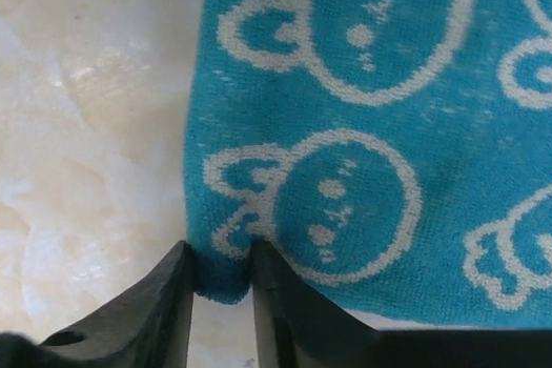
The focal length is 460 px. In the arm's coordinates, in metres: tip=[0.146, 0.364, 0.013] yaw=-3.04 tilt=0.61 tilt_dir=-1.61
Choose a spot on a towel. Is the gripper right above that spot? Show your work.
Towel: pixel (435, 114)
Going straight down, the gripper lands at: (224, 248)
Error right in the picture ≈ 0.059 m
Error up in the picture ≈ 0.045 m
Picture right, in the arm's axes = (cos(yaw), sin(yaw)) = (cos(-3.04), sin(-3.04)) = (-0.995, -0.101)
Picture up, in the arm's axes = (-sin(yaw), cos(yaw)) = (0.101, -0.995)
Move = error right × picture right + error up × picture up = 0.059 × (-0.995, -0.101) + 0.045 × (0.101, -0.995) = (-0.054, -0.051) m
New position = tip + move = (0.146, 0.364) + (-0.054, -0.051) = (0.092, 0.313) m
Length of the move = √((-0.054)² + (-0.051)²) = 0.074 m
Lined up (within 0.02 m)? 0.074 ≥ 0.02, so no
